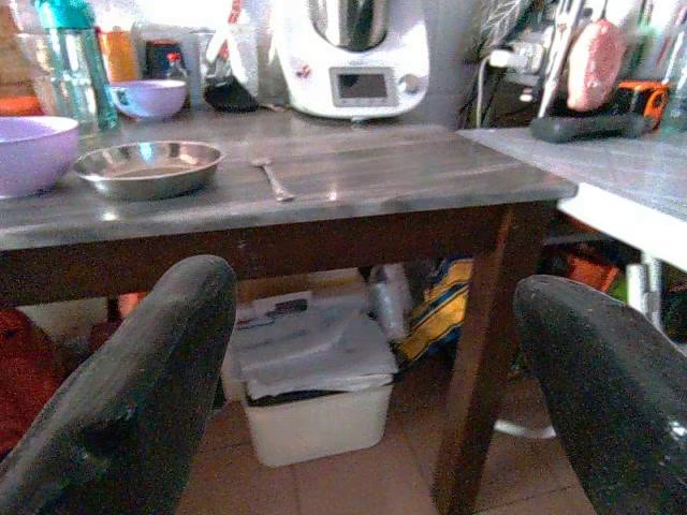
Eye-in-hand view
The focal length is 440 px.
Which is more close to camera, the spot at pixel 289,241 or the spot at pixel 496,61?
The spot at pixel 289,241.
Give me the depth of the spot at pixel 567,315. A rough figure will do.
3 inches.
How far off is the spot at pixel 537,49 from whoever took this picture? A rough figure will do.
34 inches.
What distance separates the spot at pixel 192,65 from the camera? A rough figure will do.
36 inches.
